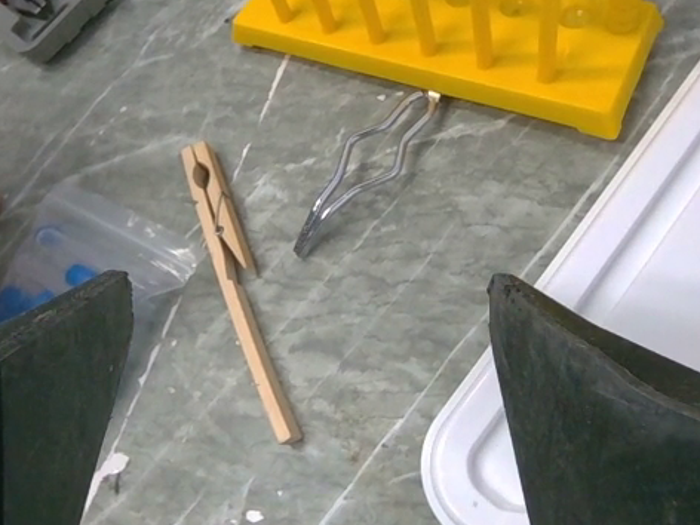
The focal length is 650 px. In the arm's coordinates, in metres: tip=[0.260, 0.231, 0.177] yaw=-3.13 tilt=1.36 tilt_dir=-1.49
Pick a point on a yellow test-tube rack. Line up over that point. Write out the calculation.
Yellow test-tube rack: pixel (502, 57)
Where the gripper would land: (431, 410)
Error right in the picture ≈ 0.053 m
Error up in the picture ≈ 0.168 m
Picture right, in the arm's axes = (cos(yaw), sin(yaw)) = (cos(-3.13), sin(-3.13)) = (-1.000, -0.012)
Picture up, in the arm's axes = (-sin(yaw), cos(yaw)) = (0.012, -1.000)
Move = error right × picture right + error up × picture up = 0.053 × (-1.000, -0.012) + 0.168 × (0.012, -1.000) = (-0.051, -0.169) m
Goal = tip + move = (0.260, 0.231) + (-0.051, -0.169) = (0.209, 0.062) m
Length of the move = √((-0.051)² + (-0.169)²) = 0.177 m
Lined up to begin with (within 0.02 m)? 0.177 ≥ 0.02, so no
